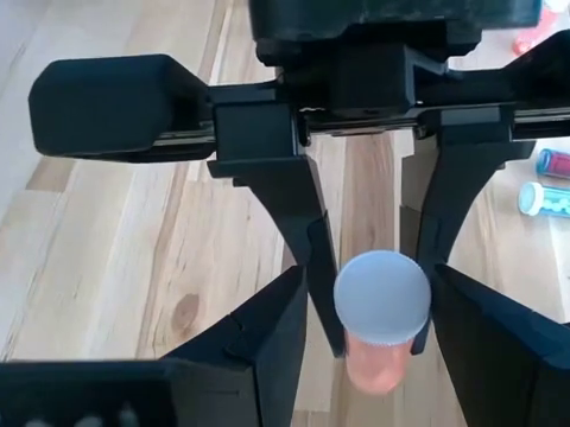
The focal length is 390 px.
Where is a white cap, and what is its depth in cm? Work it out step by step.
Location: (381, 291)
Opposite edges: (334, 297), (430, 297)
Apparent size = 430 − 334 = 96 px
Physical size ≈ 2.5 cm
Depth = focal length × physical size / apparent size = 390 × 2.5 / 96 = 10.2 cm
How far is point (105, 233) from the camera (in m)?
0.297
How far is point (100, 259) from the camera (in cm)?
28.9
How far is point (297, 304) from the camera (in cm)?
8.7
